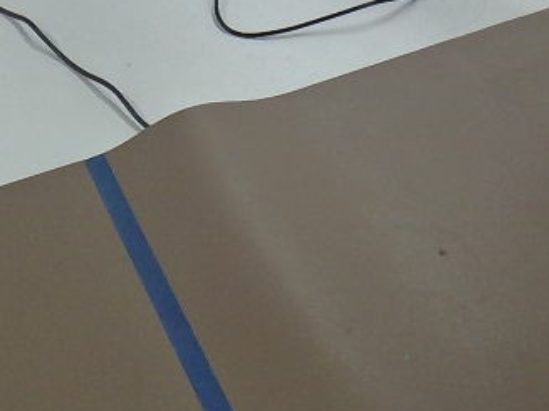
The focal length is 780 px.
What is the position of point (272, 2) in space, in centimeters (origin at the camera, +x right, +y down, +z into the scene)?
(-0.2, -15.8, 62.5)

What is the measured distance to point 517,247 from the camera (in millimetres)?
354

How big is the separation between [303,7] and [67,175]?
0.32m

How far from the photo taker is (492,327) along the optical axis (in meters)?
0.33

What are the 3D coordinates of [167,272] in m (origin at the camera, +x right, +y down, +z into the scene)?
(-0.046, 0.029, 0.332)

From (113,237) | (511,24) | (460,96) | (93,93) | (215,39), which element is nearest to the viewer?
(113,237)

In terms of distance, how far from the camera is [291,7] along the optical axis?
2.040 ft

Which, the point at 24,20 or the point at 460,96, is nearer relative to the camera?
the point at 460,96

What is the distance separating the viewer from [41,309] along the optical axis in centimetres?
31.8

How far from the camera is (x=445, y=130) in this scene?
39.6cm

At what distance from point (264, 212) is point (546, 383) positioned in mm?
138

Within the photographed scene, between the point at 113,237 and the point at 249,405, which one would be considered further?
the point at 113,237

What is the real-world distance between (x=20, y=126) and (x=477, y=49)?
297 millimetres

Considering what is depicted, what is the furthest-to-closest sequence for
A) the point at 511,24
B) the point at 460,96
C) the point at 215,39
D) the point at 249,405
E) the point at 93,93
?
the point at 215,39
the point at 93,93
the point at 511,24
the point at 460,96
the point at 249,405

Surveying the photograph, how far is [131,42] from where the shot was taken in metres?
0.59

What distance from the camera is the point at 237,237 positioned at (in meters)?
0.35

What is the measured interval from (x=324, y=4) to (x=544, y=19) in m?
0.21

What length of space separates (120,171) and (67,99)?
20.3 cm

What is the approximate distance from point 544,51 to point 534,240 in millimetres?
129

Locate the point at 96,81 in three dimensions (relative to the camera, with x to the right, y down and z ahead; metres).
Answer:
(-0.127, -0.089, 0.558)

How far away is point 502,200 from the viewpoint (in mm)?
370

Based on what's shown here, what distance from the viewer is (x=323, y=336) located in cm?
31.8
